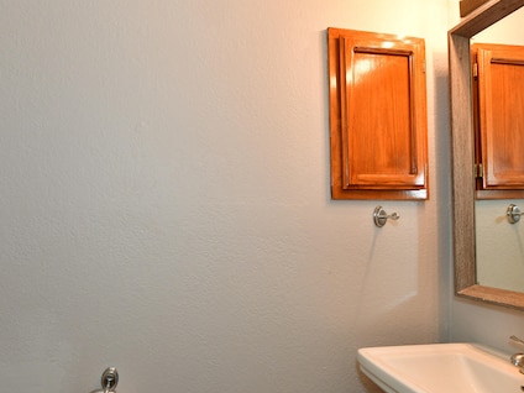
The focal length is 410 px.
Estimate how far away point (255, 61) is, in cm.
102.9
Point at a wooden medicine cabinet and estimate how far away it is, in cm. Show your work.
Pixel: (377, 116)
Endpoints: (371, 32), (382, 198)
Span in pixels = √((382 - 371)² + (198 - 32)²) = 166 px
Real span ≈ 42.6 cm
Distance = focal length · real span / span in pixels = 410 · 42.6 / 166 = 105.2 cm
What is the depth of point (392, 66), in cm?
106.1
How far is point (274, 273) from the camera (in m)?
1.03
